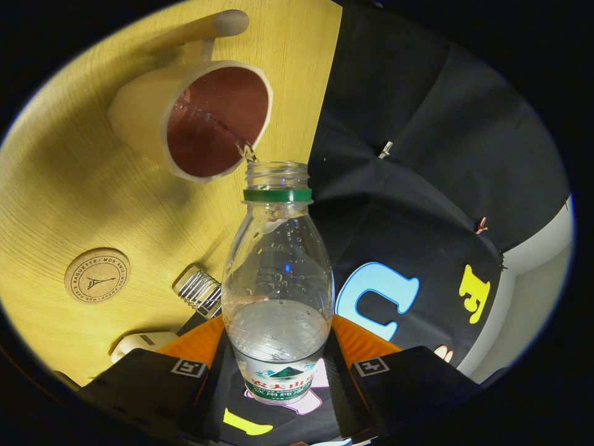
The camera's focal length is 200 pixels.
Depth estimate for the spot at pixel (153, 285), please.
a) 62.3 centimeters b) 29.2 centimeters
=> b
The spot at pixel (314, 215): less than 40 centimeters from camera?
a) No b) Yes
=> a
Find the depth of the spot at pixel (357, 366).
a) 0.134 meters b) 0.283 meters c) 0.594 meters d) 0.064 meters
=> d
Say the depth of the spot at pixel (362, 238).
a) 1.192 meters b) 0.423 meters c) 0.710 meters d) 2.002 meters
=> c
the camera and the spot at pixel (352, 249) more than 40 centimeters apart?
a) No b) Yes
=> b
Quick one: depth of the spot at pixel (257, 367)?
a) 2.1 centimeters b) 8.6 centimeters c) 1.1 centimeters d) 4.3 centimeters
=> b
